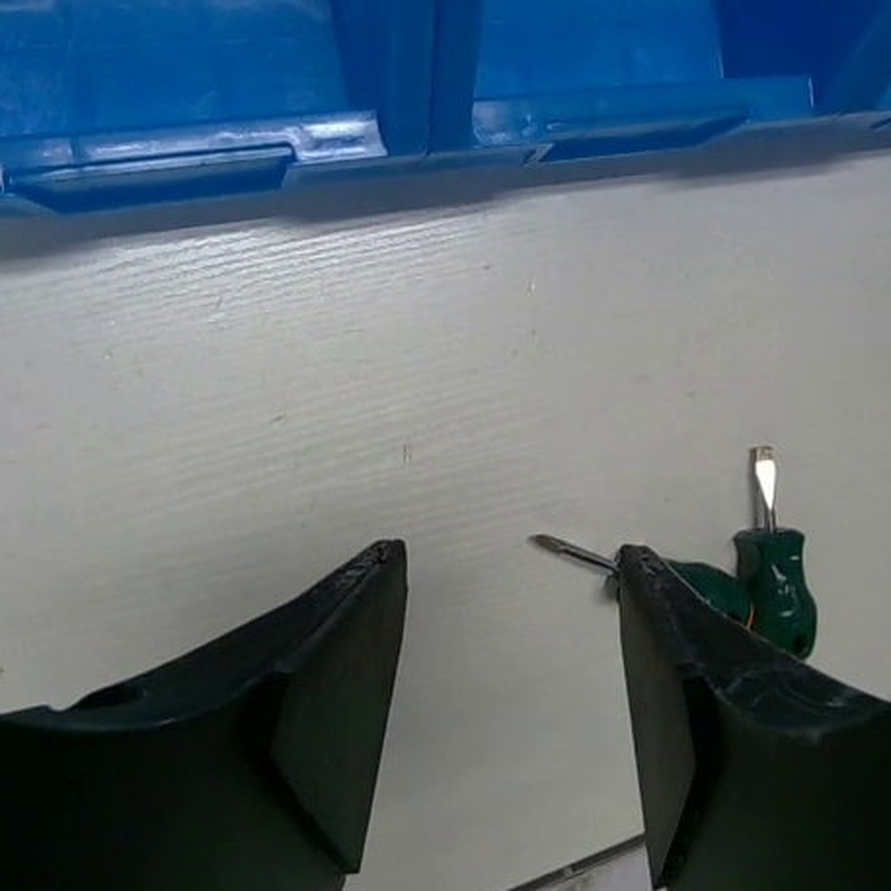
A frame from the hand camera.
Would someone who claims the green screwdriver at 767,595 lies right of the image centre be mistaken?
no
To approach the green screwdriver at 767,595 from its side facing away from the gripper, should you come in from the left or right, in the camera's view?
right
